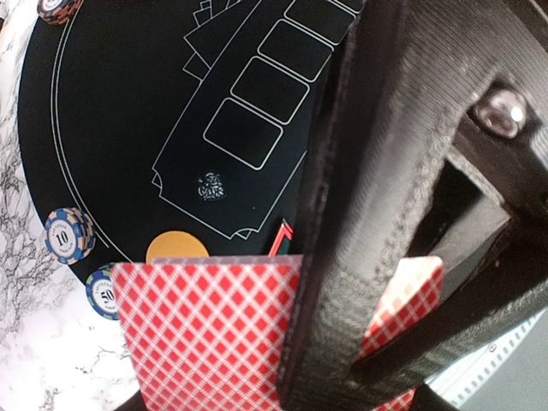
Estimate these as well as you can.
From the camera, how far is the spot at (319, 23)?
17.8 cm
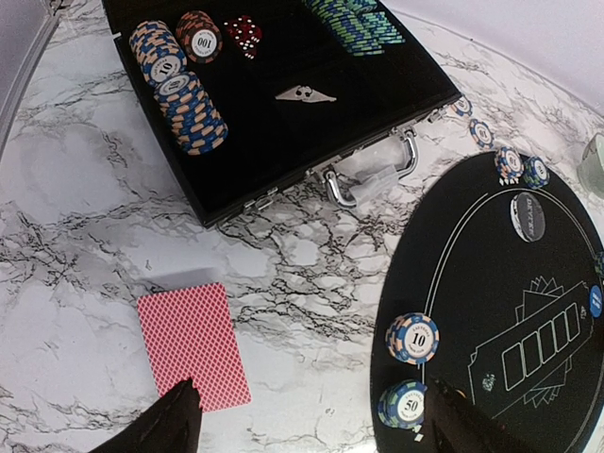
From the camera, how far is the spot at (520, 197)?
32.2 cm
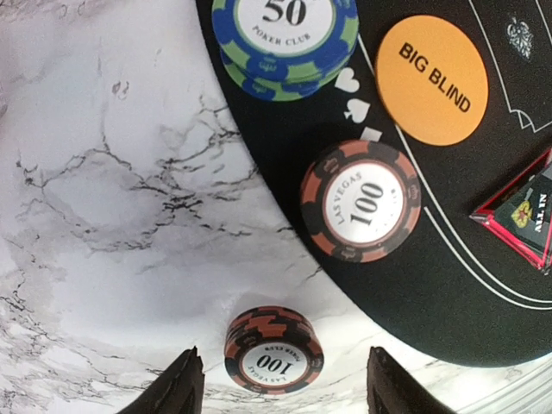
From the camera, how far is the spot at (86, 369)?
12.7 cm
